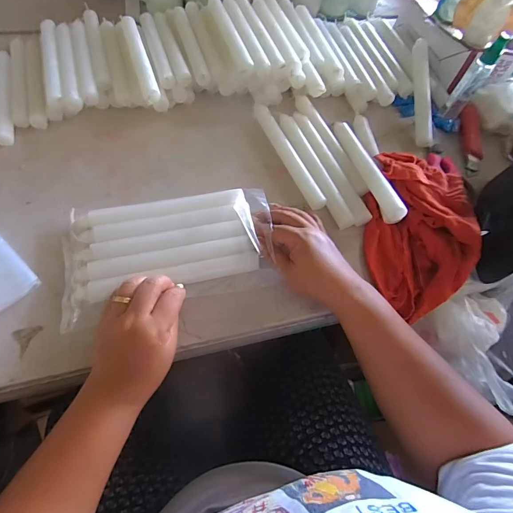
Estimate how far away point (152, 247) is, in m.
0.368
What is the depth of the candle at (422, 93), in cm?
53.5
